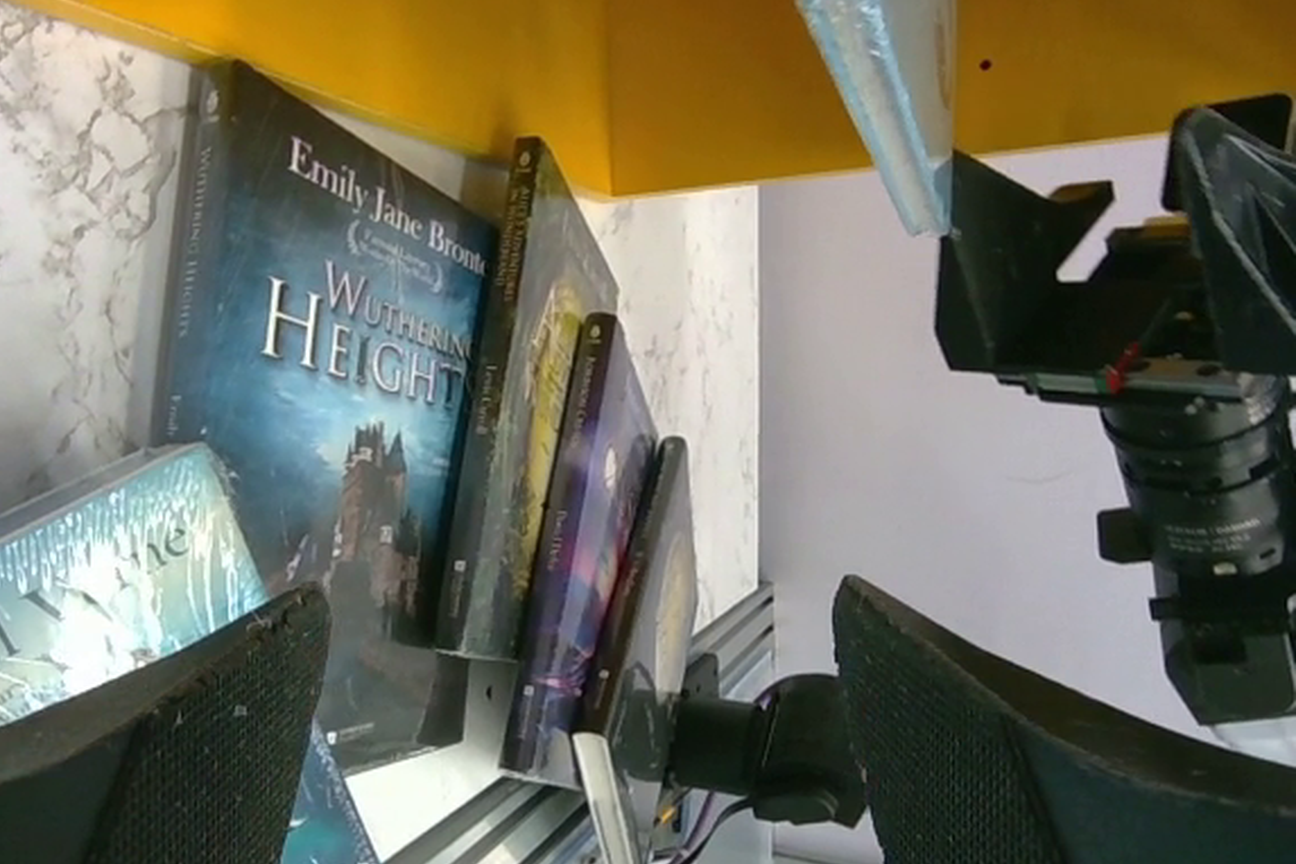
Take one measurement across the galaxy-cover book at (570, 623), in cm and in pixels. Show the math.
Actual size ~ 21.0 cm
Edge pixels: (539, 778), (626, 346)
Size in the image = sqrt((626 - 539)**2 + (778 - 346)**2) = 441 px
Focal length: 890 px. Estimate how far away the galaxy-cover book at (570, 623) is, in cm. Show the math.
Distance = focal length * actual size / size in the image = 890 * 21.0 / 441 = 42.4 cm
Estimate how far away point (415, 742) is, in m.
0.335
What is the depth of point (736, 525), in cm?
77.7
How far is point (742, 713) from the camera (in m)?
0.578
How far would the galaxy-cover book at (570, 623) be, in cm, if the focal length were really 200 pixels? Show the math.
Distance = focal length * actual size / size in the image = 200 * 21.0 / 441 = 9.5 cm
